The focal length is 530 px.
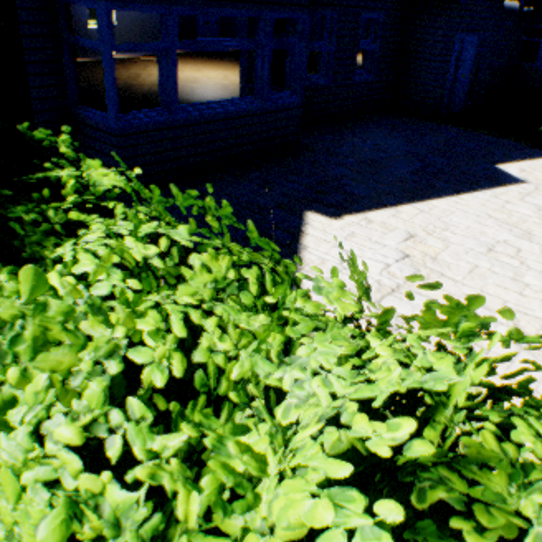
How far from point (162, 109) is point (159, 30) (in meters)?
8.95

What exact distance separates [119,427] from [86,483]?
0.12 metres

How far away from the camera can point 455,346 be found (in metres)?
1.45

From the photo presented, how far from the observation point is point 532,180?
10081 mm

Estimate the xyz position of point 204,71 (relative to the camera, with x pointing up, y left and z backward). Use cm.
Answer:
(689, 220, -1860)

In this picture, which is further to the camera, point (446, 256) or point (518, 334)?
point (446, 256)

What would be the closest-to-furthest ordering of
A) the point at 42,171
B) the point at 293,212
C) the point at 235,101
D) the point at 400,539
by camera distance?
the point at 42,171 → the point at 400,539 → the point at 293,212 → the point at 235,101

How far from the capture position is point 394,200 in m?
8.62

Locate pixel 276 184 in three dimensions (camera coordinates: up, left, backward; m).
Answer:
(1.48, -0.14, -8.99)

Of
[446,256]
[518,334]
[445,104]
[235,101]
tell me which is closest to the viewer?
[518,334]

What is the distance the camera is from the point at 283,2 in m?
9.14

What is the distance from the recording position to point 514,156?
38.3 feet

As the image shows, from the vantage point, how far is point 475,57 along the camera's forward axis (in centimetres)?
1575

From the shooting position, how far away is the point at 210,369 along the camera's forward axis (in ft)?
5.03

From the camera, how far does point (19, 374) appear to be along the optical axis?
1190 mm

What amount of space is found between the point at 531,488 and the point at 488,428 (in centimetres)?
19

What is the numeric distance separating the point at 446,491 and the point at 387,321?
677mm

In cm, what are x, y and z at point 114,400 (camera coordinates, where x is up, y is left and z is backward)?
(-30, 35, -130)

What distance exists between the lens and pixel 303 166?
32.7 feet

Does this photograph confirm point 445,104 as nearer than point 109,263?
No

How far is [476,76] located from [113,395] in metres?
18.1

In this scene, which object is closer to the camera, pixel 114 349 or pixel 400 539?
pixel 114 349

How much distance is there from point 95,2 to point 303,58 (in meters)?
4.16
